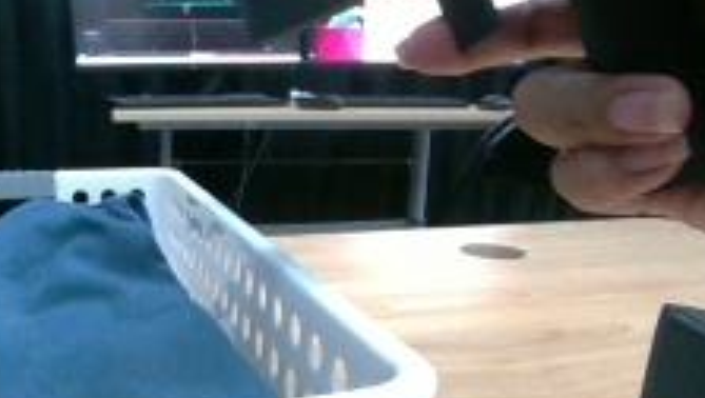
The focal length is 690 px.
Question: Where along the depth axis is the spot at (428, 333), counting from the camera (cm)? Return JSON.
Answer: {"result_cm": 38.1}

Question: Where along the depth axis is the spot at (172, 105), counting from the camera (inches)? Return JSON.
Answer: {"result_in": 63.7}

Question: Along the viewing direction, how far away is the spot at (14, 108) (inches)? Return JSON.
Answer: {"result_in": 78.1}

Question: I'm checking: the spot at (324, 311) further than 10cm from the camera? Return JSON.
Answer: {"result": true}

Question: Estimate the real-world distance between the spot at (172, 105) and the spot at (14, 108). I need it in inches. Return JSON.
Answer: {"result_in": 27.6}

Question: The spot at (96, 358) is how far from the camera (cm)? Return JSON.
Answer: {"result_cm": 21.0}

